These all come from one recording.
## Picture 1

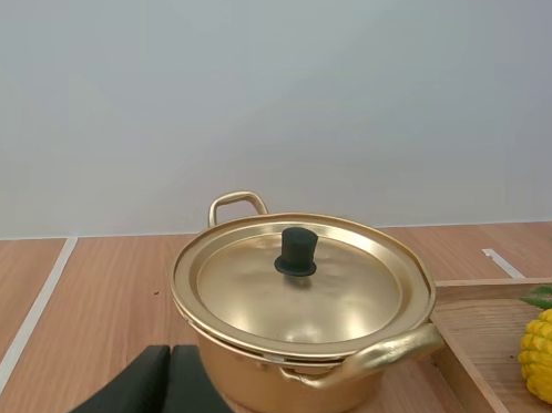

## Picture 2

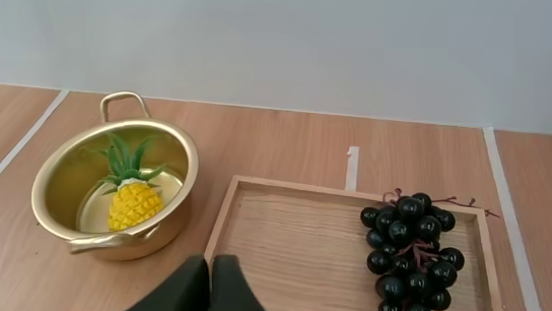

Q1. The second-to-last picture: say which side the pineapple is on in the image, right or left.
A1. right

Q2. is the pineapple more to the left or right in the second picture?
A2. left

